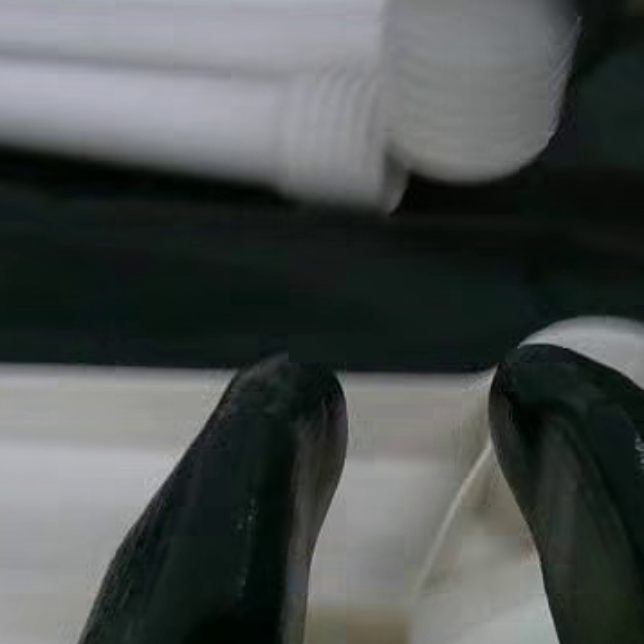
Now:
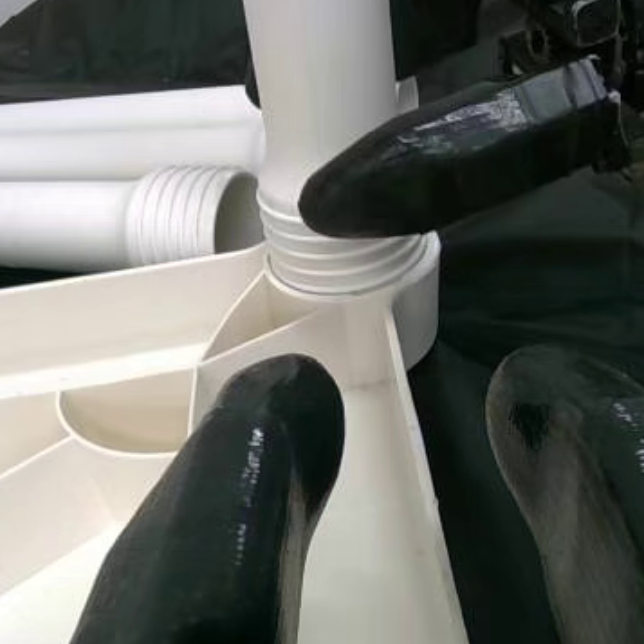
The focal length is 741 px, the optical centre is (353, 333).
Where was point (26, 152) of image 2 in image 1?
[130, 39]
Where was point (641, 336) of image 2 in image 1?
out of view
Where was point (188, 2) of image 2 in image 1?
out of view
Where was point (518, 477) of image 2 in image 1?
on the gripper
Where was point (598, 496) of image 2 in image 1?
on the gripper
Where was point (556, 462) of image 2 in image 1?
on the gripper
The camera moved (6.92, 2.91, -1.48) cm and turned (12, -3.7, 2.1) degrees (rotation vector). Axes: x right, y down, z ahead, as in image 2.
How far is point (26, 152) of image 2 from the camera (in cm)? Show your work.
Same point in image 1: (130, 39)
Lens distortion: small
Corrected for the turn = (130, 39) rotated by (-12, 3.7, -2.1) degrees = (185, 217)
Disparity in x = 185 - 26 = 159 px
Pixels from centre = 185 - 353 = -168 px
Depth = (focal length * move right - pixels from centre * move ahead) / disparity = (741 * 6.92 - (-168) * (-1.48)) / 159 = (5127.72 - 248.64) / 159 = 4879.08 / 159 = 30.7 cm
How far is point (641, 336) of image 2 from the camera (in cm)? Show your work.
Same point in image 1: out of view, so can't triangulate
Estimated depth: about 22.7 cm
